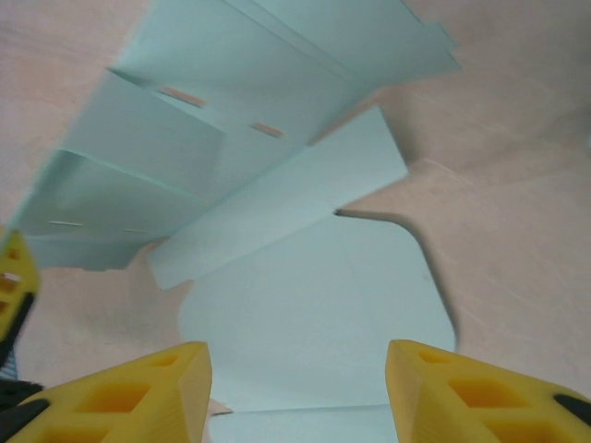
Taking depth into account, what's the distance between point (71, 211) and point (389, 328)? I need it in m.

0.185 m

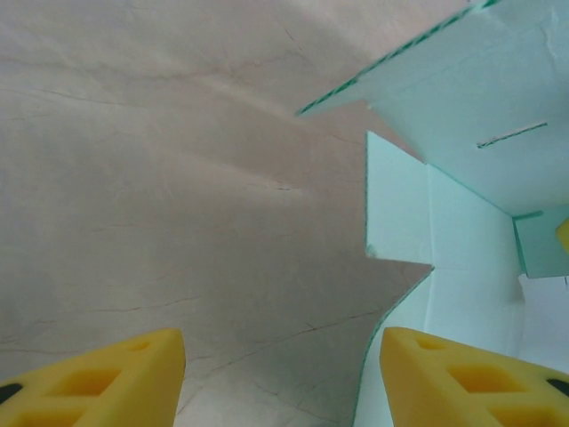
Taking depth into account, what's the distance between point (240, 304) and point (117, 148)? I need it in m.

0.091 m

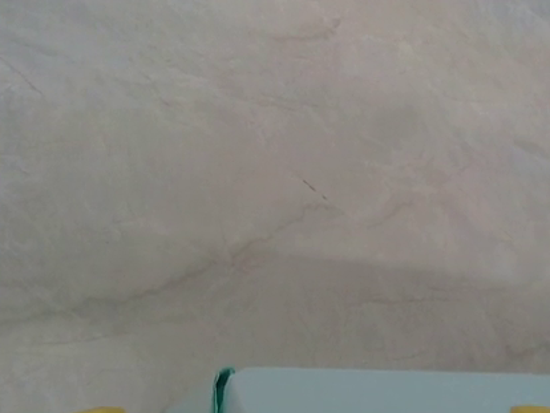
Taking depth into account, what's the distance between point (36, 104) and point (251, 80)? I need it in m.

0.120 m

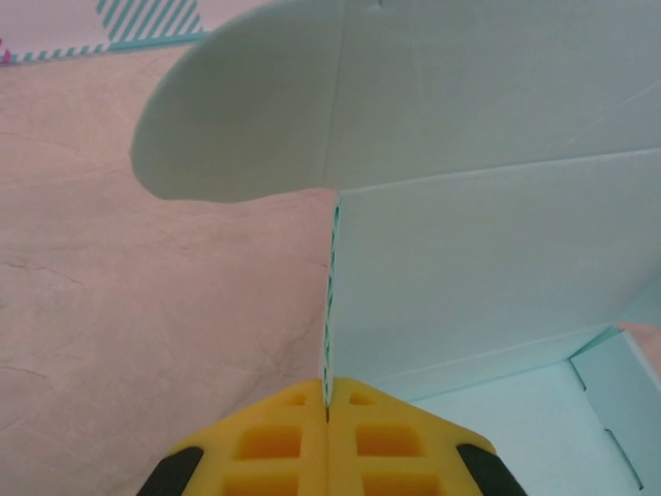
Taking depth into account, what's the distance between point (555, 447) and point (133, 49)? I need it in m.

0.432 m

